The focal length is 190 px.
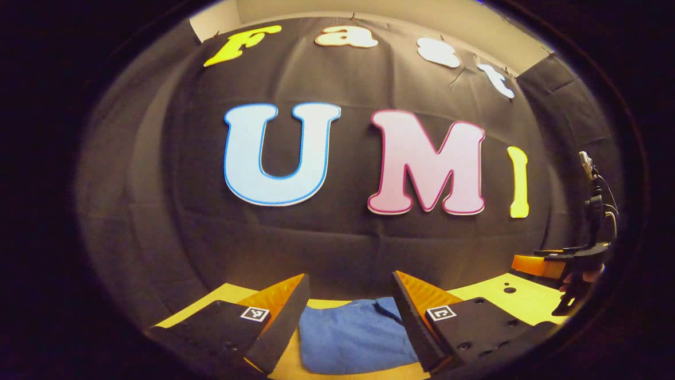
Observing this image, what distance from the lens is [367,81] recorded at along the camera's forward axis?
454mm

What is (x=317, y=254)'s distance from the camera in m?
0.439

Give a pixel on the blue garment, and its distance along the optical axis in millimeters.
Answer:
[352, 336], 268 millimeters

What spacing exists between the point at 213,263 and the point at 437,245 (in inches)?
26.41

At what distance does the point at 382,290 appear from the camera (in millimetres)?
445

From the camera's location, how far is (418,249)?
17.56 inches

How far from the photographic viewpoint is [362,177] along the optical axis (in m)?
0.448

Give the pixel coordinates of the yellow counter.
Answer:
(515,299)

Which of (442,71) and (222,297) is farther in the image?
(442,71)

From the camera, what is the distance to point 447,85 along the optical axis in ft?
1.540

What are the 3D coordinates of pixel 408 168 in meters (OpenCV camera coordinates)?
(0.178, -0.062, 0.431)

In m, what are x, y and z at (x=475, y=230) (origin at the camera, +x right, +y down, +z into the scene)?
(0.430, 0.141, 0.442)

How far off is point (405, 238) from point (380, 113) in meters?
0.386

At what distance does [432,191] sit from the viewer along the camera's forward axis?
0.433 m

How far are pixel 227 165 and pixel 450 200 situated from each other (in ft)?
2.003

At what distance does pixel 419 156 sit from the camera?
0.434 m

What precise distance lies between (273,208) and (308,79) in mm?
423
